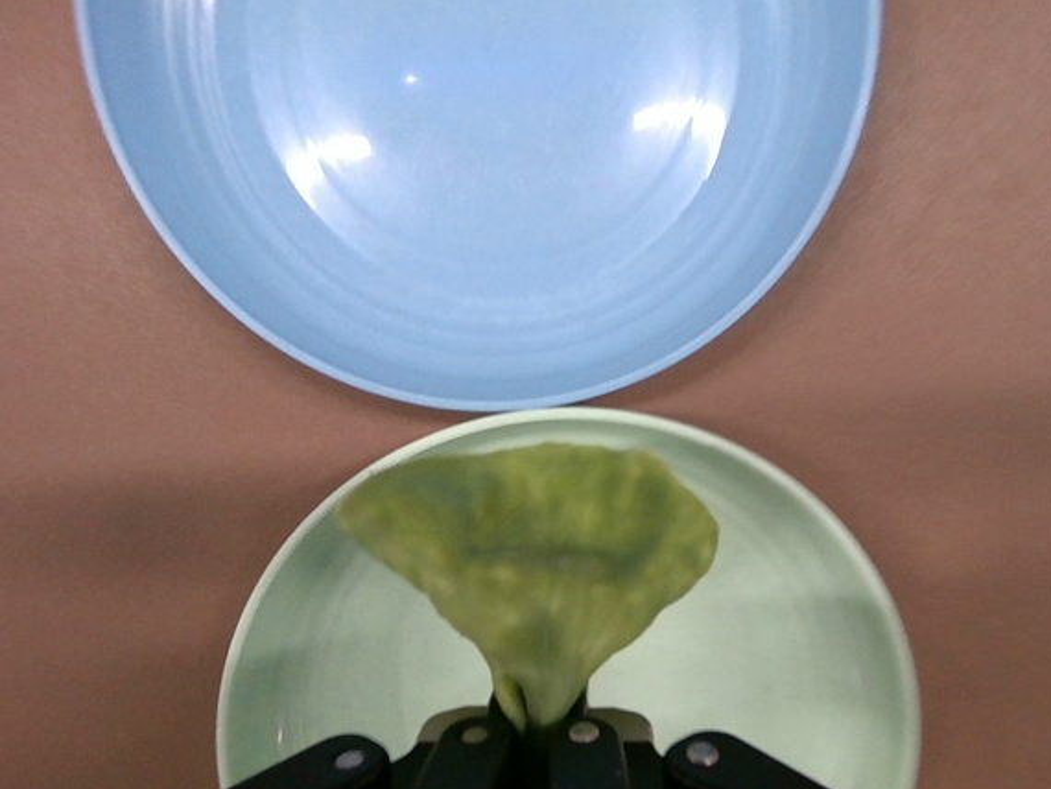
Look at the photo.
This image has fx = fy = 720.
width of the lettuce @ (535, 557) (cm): 5.5
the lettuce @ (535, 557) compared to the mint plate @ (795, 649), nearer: lettuce
